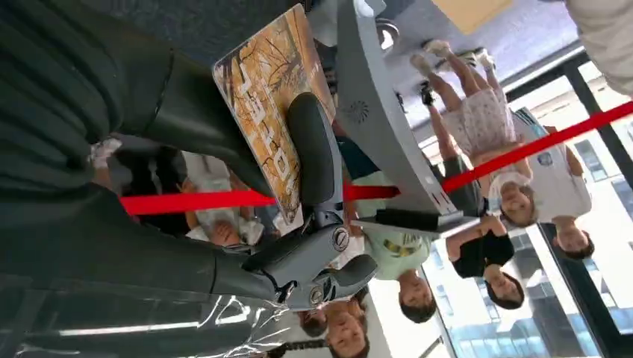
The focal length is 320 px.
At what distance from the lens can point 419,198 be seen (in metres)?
1.129

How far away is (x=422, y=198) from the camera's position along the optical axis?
1.124 m

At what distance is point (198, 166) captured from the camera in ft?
5.993

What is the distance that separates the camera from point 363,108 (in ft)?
4.154

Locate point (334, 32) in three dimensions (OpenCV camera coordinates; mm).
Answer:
(86, -723, 1558)

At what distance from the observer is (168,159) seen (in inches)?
84.82

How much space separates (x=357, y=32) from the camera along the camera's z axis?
128.2cm

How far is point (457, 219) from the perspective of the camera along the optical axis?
1.185 meters

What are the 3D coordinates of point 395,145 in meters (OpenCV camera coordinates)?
(0.289, -0.131, 1.181)

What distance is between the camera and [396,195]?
1204mm

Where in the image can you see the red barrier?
[523,149]
